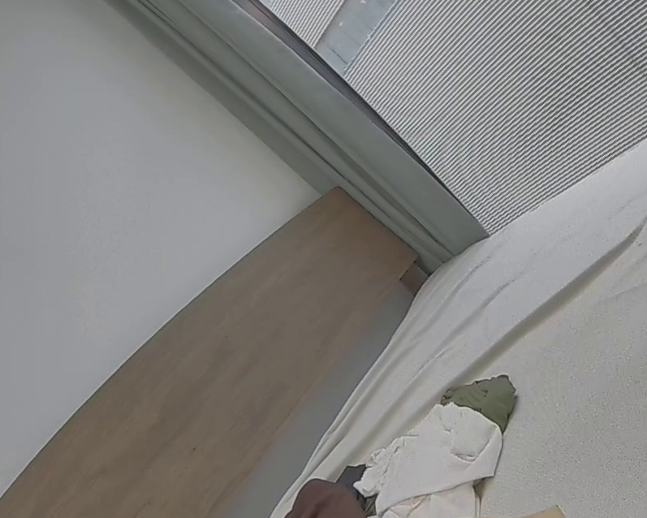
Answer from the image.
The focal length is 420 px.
Depth estimate for pixel 140,235, please. Round it.

1.2 m from the camera.

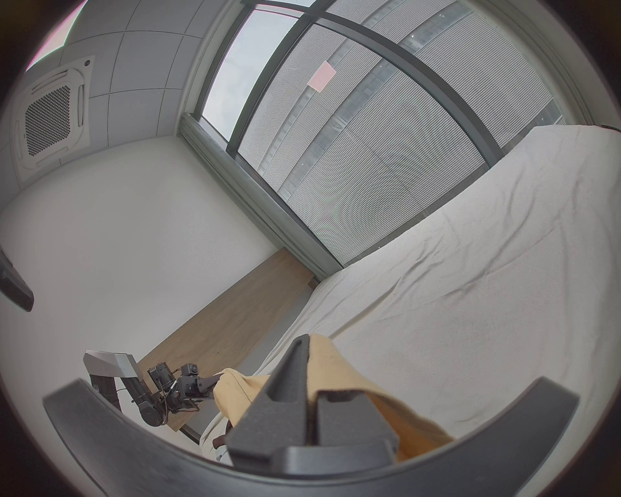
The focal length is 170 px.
Depth estimate for pixel 382,245, please. Round it.

1.2 m from the camera.

